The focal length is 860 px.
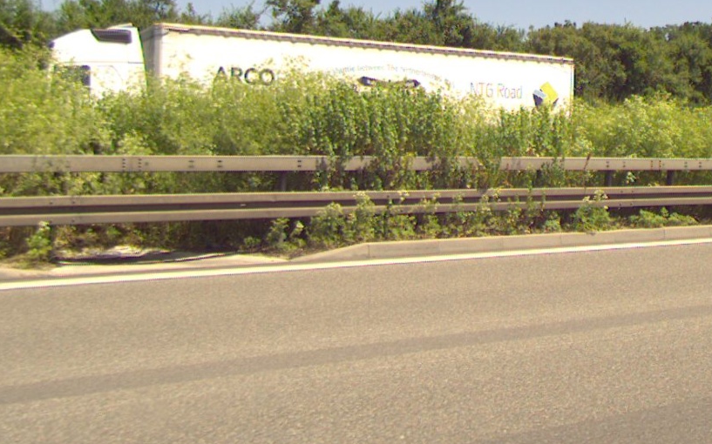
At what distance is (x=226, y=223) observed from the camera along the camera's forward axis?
11082mm

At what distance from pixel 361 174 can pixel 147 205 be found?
274 centimetres

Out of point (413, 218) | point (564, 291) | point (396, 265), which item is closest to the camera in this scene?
point (564, 291)

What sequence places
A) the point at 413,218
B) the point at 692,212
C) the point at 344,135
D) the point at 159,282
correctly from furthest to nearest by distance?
1. the point at 692,212
2. the point at 413,218
3. the point at 344,135
4. the point at 159,282

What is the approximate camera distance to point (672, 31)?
161 ft

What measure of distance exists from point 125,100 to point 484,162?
186 inches

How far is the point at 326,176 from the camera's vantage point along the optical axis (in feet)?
37.3

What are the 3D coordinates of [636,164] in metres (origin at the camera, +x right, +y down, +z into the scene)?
(4.57, -0.89, 13.54)

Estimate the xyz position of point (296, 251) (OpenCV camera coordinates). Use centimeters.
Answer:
(-68, 32, 1047)

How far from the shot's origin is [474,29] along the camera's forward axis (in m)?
42.4

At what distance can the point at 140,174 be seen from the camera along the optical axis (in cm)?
1163

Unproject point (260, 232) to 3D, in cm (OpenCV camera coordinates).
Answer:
(-115, 11, 1087)

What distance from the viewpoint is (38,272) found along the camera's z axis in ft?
30.3

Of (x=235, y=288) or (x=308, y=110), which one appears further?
(x=308, y=110)

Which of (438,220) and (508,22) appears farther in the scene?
(508,22)

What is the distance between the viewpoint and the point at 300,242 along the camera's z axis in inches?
423

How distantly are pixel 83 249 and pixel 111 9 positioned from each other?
87.0 feet

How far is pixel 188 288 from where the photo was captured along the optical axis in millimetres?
8396

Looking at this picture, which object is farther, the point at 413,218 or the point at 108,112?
the point at 413,218

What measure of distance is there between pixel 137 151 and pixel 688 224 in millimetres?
8292

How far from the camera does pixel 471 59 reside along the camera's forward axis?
26.6m

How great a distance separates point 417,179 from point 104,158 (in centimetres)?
395

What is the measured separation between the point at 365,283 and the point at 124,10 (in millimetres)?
29376
